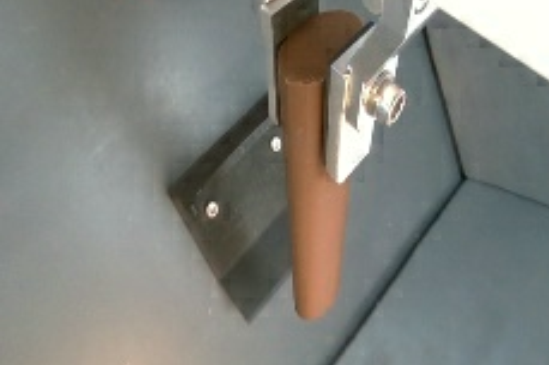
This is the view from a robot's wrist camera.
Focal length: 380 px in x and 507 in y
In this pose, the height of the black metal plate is 6.8 centimeters.
